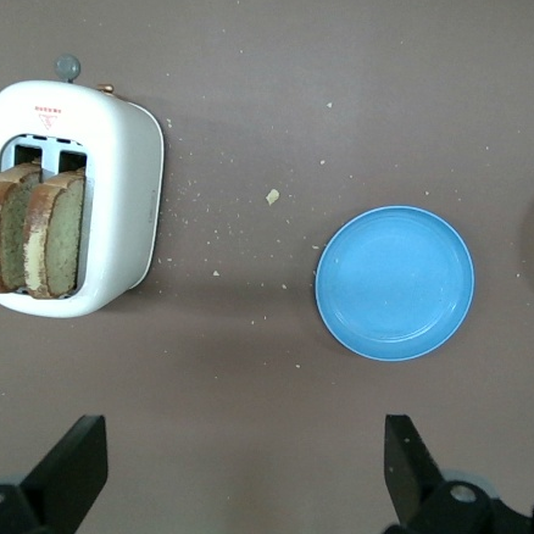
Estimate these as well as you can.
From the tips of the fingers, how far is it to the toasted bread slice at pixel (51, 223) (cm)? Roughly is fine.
approximately 29 cm
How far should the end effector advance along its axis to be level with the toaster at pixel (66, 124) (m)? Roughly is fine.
approximately 0.27 m
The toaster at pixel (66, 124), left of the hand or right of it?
left
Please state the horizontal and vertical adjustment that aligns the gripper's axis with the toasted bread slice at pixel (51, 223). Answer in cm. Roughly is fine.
17 cm left, then 6 cm up
